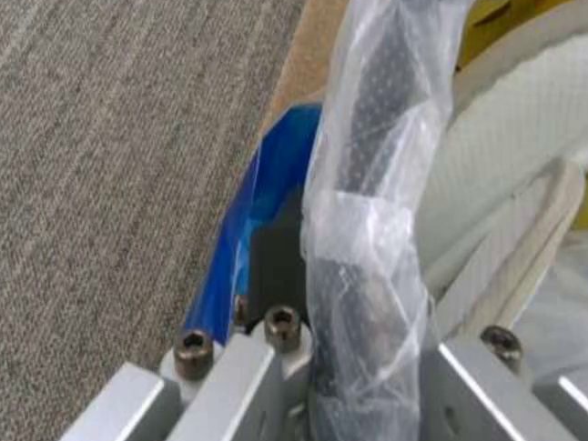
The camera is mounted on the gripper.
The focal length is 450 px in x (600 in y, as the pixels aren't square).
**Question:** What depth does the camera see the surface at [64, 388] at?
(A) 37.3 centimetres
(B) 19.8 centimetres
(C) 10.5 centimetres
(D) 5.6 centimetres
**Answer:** (A) 37.3 centimetres

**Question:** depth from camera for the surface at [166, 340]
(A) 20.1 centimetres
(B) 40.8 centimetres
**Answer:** (B) 40.8 centimetres

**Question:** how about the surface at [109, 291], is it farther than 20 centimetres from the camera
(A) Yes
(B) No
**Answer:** (A) Yes

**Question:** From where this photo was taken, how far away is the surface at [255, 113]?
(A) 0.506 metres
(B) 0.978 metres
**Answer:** (A) 0.506 metres

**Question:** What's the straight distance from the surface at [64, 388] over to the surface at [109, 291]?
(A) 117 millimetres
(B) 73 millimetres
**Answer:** (B) 73 millimetres

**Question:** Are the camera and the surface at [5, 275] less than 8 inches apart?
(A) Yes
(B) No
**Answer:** (B) No

